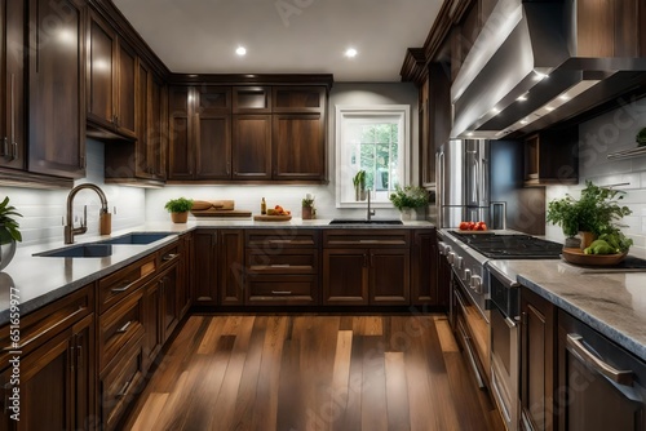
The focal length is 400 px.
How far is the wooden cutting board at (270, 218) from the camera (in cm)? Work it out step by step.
Endpoints: (253, 217), (291, 218)
True size ≈ 39.2 cm
Size in pixels = √((291 − 253)² + (218 − 217)²) = 38 px
Depth = focal length × true size ÷ size in pixels = 400 × 39.2 ÷ 38 = 412.6 cm
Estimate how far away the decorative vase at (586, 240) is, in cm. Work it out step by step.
Endpoints: (584, 231), (584, 249)
True size ≈ 7.9 cm
Size in pixels = 249 − 231 = 18 px
Depth = focal length × true size ÷ size in pixels = 400 × 7.9 ÷ 18 = 175.6 cm
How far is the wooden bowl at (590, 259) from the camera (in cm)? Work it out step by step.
Endpoints: (561, 252), (625, 258)
True size ≈ 25.7 cm
Size in pixels = √((625 − 561)² + (258 − 252)²) = 64 px
Depth = focal length × true size ÷ size in pixels = 400 × 25.7 ÷ 64 = 160.6 cm
